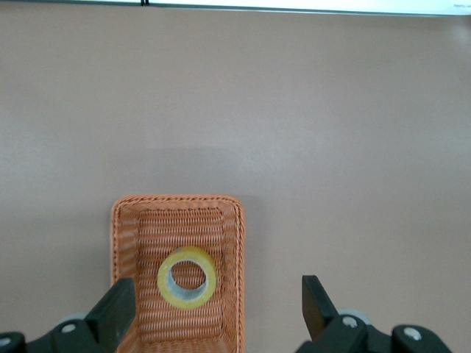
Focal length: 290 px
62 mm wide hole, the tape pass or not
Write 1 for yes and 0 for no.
0
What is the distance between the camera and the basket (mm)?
572 mm
